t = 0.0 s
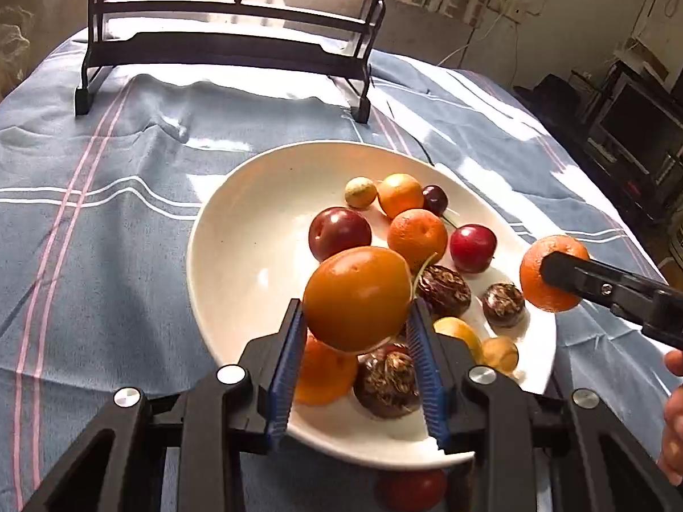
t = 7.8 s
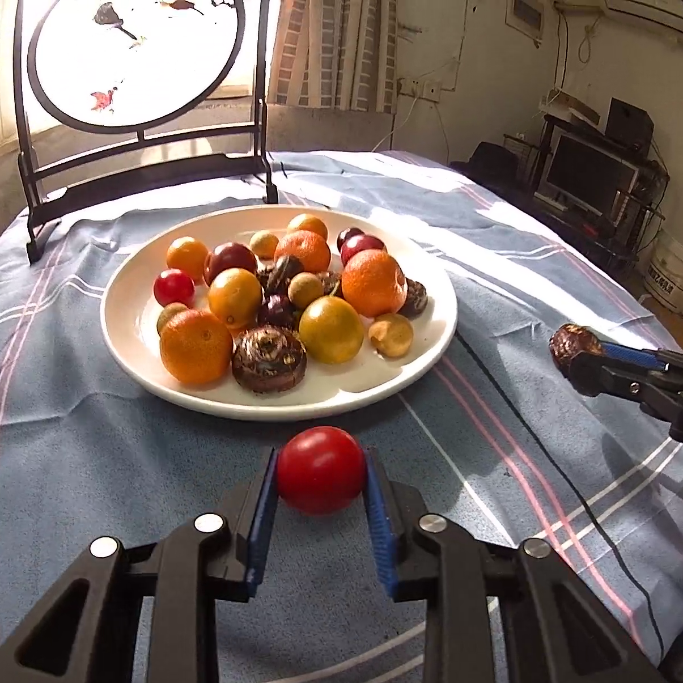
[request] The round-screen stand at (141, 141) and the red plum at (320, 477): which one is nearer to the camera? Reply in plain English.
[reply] That's the red plum.
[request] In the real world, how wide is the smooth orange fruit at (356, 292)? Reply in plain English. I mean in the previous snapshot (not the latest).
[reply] Best guess: 3.7 centimeters.
